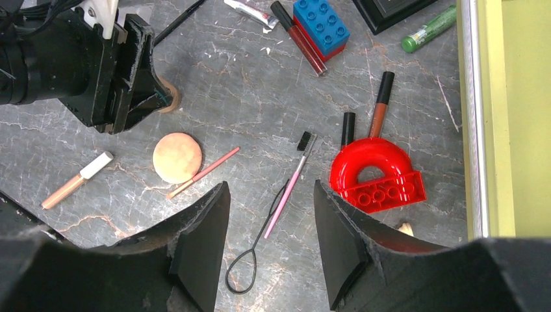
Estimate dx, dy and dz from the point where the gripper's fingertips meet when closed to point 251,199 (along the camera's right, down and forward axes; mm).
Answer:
(-26, 34, 183)

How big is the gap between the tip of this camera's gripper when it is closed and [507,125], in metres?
0.173

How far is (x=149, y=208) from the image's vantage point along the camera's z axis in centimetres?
34.1

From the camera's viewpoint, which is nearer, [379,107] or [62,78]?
[62,78]

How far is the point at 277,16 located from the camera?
0.335 metres

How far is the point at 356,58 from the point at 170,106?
230 millimetres

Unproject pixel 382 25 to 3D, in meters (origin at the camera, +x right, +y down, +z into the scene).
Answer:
(0.125, -0.153, 0.323)

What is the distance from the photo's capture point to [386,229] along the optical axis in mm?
86

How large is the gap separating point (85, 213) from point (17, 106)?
6.56 inches

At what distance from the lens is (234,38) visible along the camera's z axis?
34.6cm

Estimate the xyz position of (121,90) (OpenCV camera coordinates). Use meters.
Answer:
(-0.121, -0.053, 0.221)

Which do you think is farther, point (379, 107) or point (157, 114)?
point (157, 114)

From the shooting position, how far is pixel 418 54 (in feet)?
1.081

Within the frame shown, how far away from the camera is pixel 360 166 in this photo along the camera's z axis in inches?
12.14

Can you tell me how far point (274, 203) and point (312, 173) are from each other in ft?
0.185

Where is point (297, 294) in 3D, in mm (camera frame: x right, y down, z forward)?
(27, 159, 323)

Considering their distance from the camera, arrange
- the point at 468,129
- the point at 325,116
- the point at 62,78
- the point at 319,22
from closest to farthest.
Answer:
the point at 62,78, the point at 468,129, the point at 319,22, the point at 325,116

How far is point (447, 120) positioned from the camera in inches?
12.71

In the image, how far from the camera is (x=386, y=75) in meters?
0.319

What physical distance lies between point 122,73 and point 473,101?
26.7cm

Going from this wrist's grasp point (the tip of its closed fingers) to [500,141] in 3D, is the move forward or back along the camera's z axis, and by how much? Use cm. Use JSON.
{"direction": "forward", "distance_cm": 4.2}

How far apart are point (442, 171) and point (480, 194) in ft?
0.430

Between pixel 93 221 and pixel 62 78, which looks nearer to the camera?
pixel 62 78

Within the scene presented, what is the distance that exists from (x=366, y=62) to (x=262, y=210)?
0.215m

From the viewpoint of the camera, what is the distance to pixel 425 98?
32.6 cm

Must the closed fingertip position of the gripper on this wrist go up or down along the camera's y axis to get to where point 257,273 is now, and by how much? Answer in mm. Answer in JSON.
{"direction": "down", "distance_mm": 119}

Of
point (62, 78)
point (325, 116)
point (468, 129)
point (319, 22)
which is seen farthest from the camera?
point (325, 116)
